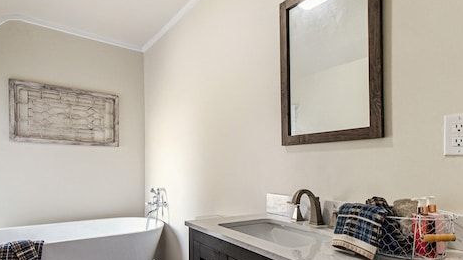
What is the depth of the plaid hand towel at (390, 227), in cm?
92.9
